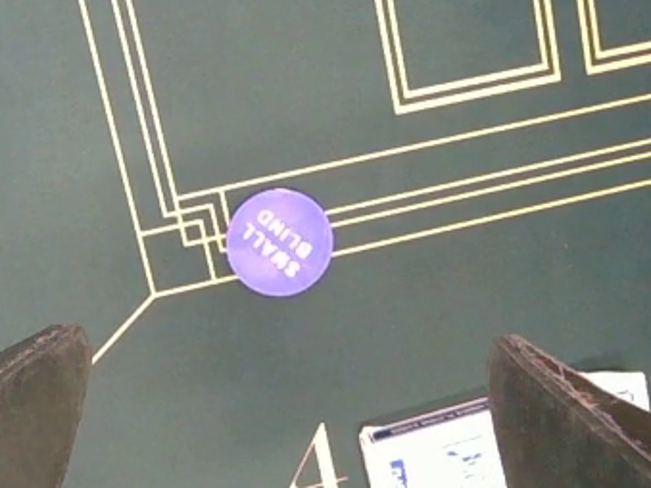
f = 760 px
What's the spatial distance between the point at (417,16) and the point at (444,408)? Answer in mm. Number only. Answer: 182
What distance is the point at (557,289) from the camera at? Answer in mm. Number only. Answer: 364
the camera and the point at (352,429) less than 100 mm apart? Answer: no
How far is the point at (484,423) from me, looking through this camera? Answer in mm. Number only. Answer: 349
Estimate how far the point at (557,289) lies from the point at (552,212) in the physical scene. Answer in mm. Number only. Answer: 37
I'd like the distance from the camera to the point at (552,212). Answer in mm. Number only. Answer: 357
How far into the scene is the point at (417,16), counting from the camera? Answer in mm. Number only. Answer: 335
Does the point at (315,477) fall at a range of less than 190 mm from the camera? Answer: no
